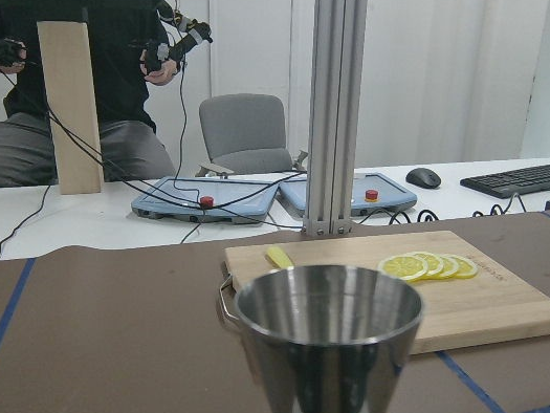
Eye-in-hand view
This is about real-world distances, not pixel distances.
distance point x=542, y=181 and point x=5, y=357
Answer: 132.3 cm
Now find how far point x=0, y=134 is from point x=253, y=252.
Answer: 109.7 cm
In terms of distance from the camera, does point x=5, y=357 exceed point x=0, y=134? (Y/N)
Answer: N
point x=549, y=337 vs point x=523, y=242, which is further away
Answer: point x=523, y=242
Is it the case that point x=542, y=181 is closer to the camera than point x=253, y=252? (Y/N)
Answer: N
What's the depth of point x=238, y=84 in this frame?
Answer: 253.5 cm
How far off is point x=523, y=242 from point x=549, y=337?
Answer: 25.6 cm
